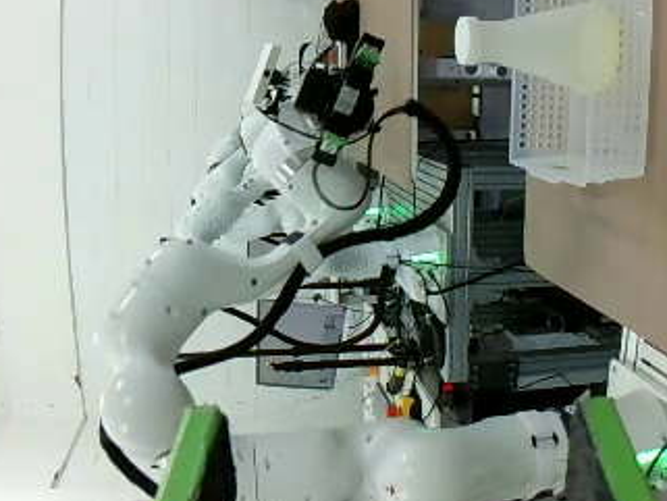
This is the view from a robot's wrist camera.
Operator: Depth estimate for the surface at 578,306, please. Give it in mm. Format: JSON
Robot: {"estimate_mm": 2399}
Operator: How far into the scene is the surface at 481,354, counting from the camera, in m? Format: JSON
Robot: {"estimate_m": 2.171}
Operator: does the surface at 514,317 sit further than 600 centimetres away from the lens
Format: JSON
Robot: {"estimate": false}
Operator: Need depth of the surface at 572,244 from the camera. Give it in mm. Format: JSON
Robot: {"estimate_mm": 906}
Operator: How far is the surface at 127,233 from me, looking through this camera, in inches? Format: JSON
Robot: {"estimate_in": 193.7}
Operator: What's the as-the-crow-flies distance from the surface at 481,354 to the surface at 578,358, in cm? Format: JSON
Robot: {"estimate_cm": 30.1}
